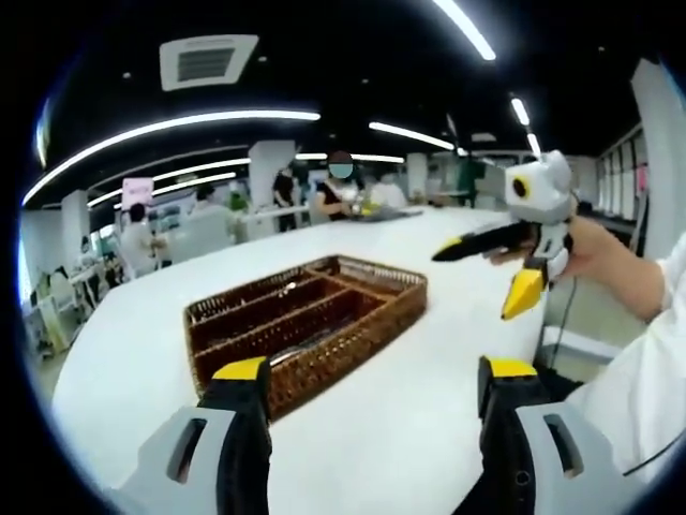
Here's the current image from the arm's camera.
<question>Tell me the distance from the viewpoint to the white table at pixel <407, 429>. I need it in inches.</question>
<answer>6.3 inches</answer>
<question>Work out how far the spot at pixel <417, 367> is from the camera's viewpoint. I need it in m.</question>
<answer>0.239 meters</answer>
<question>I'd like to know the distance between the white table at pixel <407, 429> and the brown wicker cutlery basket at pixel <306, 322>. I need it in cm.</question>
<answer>19.3 centimeters</answer>
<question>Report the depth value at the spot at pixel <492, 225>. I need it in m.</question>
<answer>0.268 meters</answer>
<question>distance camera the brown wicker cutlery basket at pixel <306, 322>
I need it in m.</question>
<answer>0.296 meters</answer>
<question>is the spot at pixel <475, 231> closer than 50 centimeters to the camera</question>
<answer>Yes</answer>
